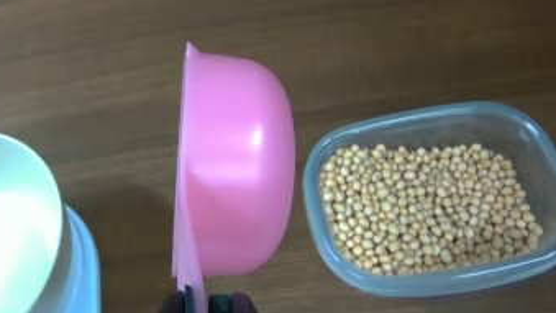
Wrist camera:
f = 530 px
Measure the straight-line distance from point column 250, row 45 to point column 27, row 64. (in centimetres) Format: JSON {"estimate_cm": 23.1}
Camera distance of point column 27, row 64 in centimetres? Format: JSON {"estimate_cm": 51.6}
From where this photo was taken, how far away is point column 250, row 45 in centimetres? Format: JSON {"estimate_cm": 51.4}
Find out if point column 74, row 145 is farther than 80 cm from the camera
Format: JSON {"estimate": false}
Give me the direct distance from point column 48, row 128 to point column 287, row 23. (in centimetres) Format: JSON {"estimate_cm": 25.3}
